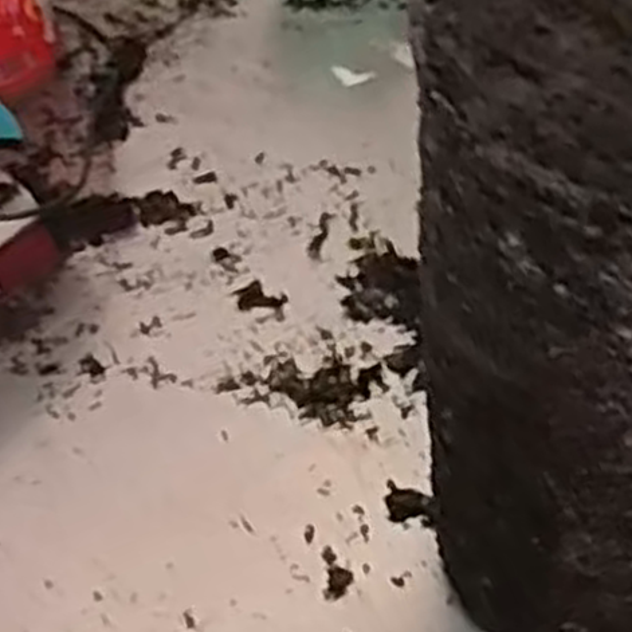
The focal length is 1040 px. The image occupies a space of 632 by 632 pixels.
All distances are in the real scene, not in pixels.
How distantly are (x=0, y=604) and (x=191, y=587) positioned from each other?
0.122 m

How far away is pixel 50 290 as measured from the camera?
0.862 meters

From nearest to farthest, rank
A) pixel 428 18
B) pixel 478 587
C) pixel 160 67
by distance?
pixel 428 18
pixel 478 587
pixel 160 67

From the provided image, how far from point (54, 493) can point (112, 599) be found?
0.100m

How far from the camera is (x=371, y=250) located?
2.787 feet

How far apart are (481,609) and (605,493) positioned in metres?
0.152

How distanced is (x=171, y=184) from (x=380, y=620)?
17.43 inches

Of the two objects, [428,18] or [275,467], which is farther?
[275,467]

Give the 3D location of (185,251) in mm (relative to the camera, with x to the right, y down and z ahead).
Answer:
(-102, -50, 877)

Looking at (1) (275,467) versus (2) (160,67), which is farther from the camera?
(2) (160,67)

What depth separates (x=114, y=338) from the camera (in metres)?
0.826

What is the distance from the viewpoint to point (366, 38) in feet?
3.370

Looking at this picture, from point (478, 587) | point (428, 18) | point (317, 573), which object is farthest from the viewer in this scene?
point (317, 573)

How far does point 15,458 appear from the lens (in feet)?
2.533

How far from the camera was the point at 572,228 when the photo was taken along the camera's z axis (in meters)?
0.360

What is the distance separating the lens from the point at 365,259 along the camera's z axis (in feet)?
2.770

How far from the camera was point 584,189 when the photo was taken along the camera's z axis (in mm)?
348

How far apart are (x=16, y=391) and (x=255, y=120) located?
0.322m

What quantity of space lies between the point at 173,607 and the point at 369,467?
0.524ft

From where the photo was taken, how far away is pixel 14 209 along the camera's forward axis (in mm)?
842

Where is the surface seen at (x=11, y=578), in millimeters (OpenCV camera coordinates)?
(-198, 174, 703)

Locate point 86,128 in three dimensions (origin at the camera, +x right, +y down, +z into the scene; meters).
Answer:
(-0.198, -0.162, 0.988)

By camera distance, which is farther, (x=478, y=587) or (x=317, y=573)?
(x=317, y=573)
